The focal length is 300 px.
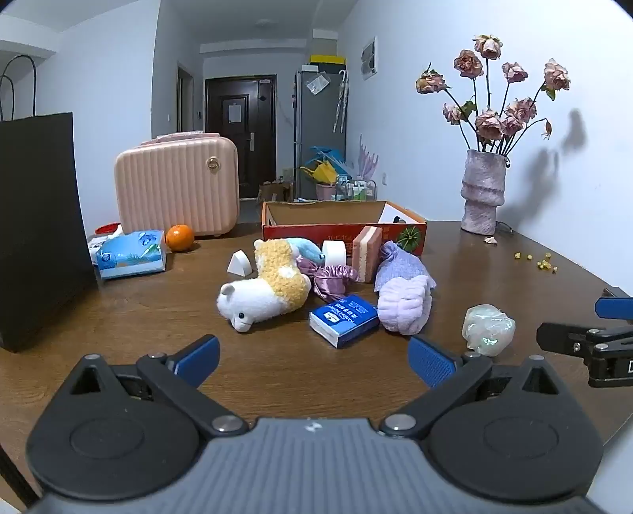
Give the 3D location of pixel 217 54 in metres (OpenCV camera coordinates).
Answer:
(-1.570, -3.387, 3.704)

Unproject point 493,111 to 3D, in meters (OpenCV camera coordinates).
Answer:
(0.408, -0.350, 0.519)

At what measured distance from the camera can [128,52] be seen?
187.0 cm

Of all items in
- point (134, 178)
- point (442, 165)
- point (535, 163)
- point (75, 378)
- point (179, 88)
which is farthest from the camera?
point (179, 88)

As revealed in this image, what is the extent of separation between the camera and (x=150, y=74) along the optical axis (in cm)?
203.6

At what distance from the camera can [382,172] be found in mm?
2085

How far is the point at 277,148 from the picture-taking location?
4611 mm

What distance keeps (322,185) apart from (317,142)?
1.834 feet

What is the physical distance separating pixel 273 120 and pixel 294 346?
4.809 metres

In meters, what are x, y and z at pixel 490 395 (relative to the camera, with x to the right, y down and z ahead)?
(0.058, 0.043, 0.078)

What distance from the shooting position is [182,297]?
1.380 feet

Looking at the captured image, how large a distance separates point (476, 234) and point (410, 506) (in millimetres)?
854

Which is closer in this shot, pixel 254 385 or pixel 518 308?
pixel 254 385

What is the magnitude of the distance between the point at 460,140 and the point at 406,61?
0.787 metres

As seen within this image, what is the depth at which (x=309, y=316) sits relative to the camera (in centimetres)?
38.6

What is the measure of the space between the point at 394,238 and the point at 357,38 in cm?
278.3

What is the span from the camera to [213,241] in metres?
0.649

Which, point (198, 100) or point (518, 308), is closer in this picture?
point (518, 308)

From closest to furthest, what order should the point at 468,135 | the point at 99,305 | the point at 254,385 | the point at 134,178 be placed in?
the point at 254,385 < the point at 99,305 < the point at 134,178 < the point at 468,135

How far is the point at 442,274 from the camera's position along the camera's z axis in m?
0.511

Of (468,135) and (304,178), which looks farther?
(304,178)

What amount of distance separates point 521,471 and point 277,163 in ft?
16.538

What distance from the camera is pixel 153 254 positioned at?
0.478m
